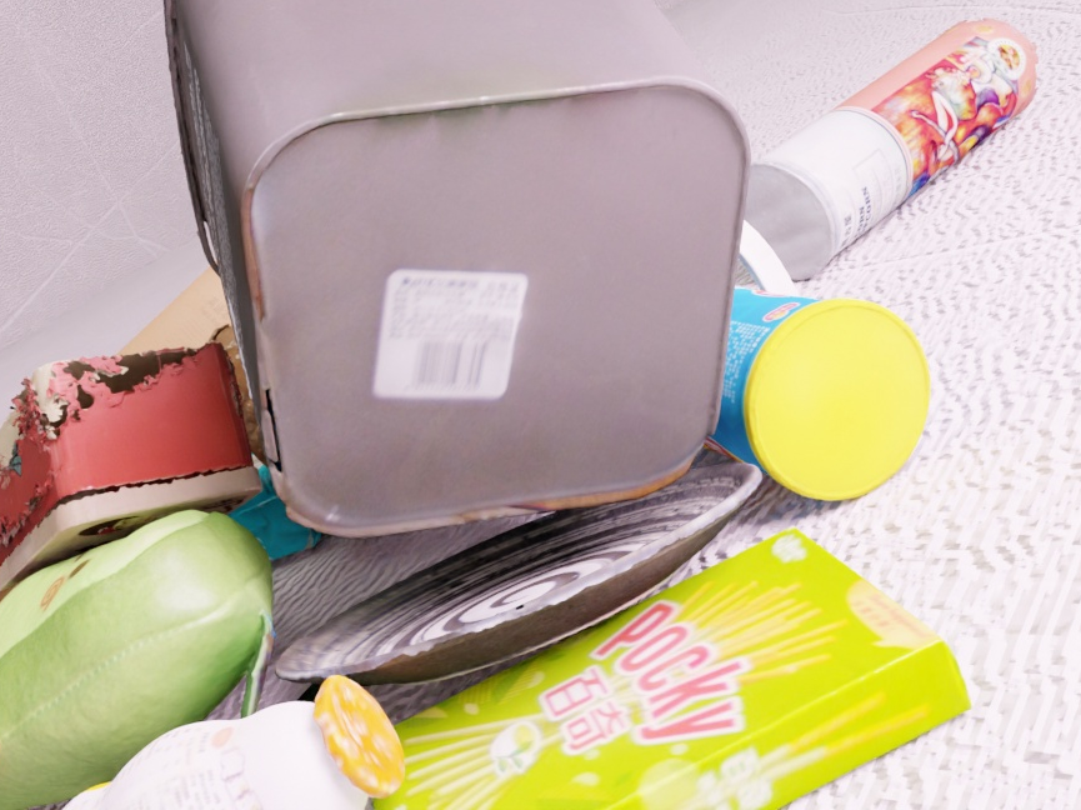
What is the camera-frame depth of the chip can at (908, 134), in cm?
66.5
